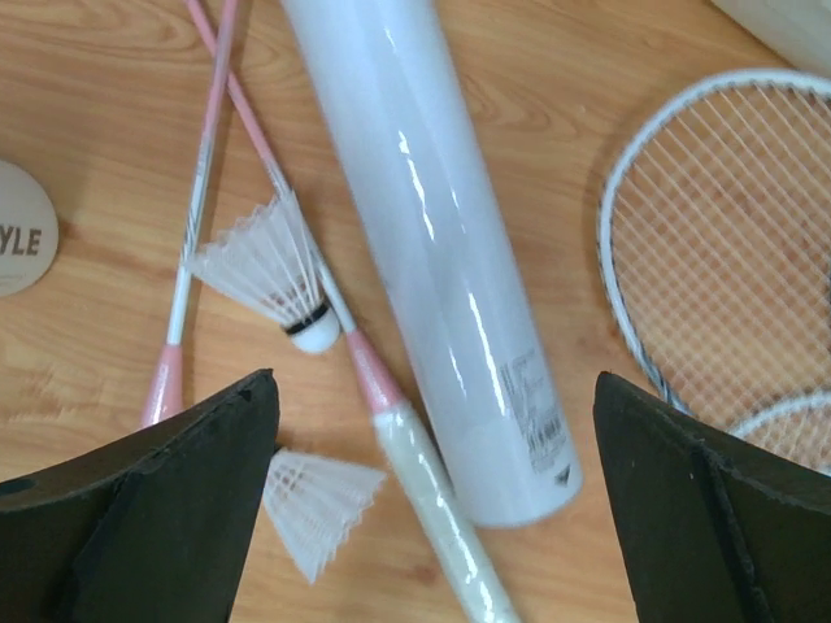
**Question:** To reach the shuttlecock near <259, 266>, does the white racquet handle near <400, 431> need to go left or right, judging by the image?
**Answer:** left

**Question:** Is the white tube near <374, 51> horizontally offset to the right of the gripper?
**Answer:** No

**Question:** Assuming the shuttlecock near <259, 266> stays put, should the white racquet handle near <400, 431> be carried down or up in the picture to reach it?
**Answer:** up

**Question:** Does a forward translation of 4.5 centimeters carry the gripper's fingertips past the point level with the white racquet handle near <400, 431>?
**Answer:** No

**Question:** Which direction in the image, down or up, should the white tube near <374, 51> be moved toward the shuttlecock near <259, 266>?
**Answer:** down

